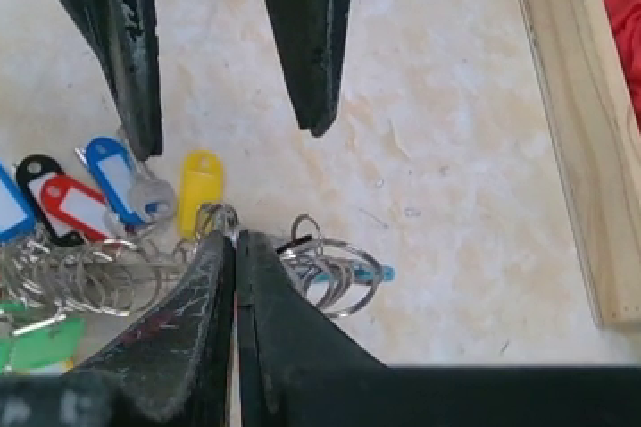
**hey, quick one: which side does the thin red key tag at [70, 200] need to scoot toward to be centred horizontally in the picture?**
right

**I'm curious, is the thin red key tag narrower than 5 centimeters? True or false?**
True.

